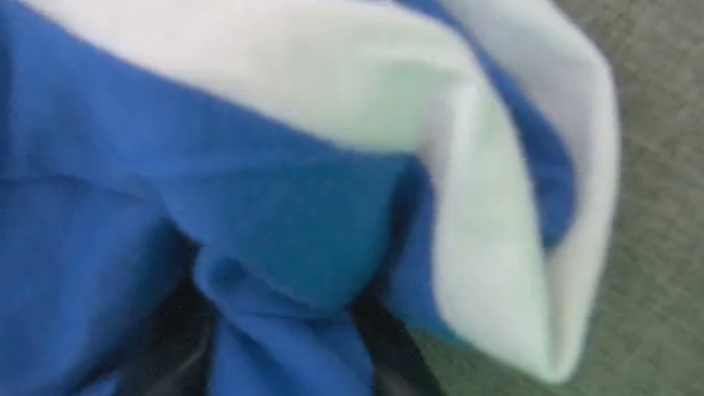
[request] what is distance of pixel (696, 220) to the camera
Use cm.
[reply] 8.4 cm
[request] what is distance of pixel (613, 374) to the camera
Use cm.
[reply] 8.7 cm
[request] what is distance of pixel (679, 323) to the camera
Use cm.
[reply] 8.5 cm
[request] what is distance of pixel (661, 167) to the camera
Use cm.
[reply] 8.5 cm
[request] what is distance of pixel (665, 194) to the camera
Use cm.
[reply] 8.5 cm
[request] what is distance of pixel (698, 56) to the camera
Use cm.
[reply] 8.4 cm
